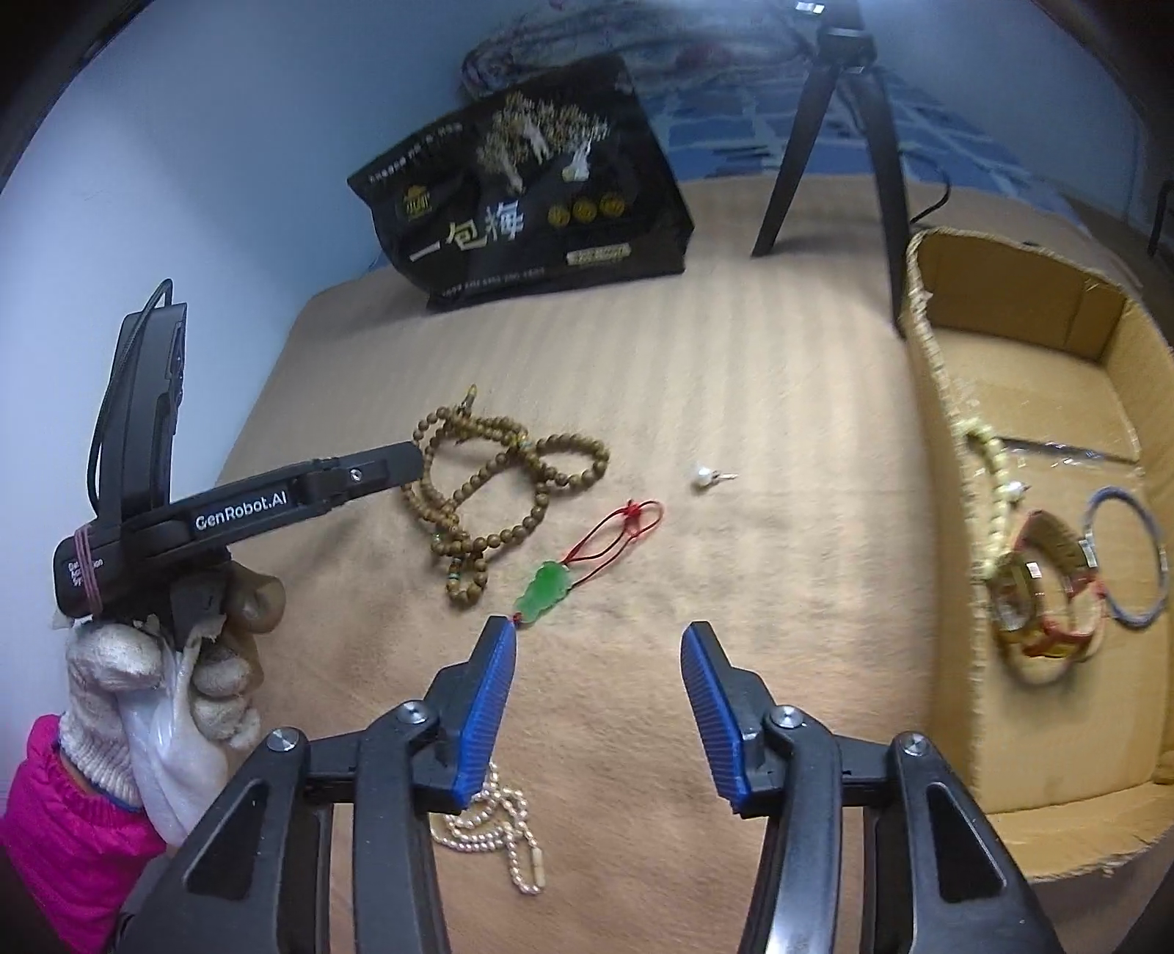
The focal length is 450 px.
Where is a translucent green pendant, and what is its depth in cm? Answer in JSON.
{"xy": [548, 588], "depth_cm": 20.0}
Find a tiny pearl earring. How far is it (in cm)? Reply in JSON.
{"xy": [703, 478], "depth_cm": 19.6}
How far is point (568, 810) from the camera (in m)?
0.15
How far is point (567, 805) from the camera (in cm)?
15.4
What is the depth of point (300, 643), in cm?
24.4
